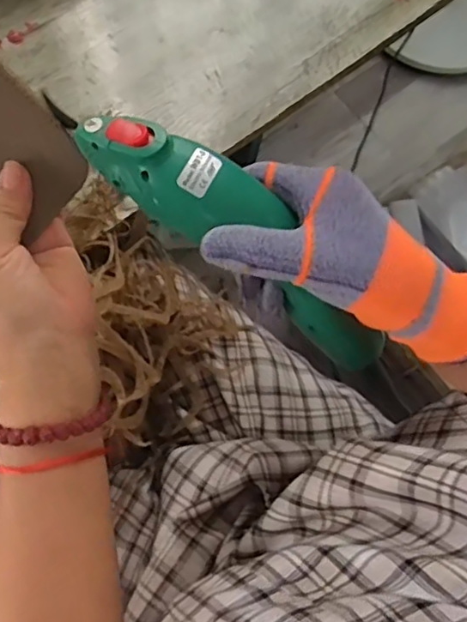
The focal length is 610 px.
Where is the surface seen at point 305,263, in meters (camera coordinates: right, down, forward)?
(0.035, -0.023, 0.297)

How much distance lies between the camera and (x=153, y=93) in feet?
1.790

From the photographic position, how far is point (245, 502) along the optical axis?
426 mm

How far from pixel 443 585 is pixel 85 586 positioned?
0.540ft

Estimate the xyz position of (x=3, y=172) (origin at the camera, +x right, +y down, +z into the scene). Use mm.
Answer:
(-124, -74, 315)

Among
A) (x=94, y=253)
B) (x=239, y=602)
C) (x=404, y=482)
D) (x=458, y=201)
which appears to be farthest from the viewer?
(x=458, y=201)

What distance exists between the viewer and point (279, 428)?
1.604 feet

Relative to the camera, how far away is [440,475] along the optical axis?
0.274m

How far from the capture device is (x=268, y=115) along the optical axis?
544mm

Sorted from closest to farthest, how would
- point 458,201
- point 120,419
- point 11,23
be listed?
point 120,419 → point 11,23 → point 458,201

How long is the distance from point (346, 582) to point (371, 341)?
0.155 metres

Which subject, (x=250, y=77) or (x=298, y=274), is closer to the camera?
(x=298, y=274)

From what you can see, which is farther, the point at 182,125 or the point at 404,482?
the point at 182,125

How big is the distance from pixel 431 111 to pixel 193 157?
40.31 inches

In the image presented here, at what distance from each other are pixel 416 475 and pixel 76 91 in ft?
1.444

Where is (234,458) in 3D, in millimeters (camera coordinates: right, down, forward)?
(0, 104, 438)

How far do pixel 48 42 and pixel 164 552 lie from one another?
45.6 centimetres

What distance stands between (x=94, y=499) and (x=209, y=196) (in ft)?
0.552

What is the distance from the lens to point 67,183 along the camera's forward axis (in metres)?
0.327

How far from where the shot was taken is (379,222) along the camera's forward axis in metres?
0.309

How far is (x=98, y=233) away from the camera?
1.615ft

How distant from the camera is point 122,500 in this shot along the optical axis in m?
0.450

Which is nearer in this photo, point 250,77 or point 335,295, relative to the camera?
point 335,295
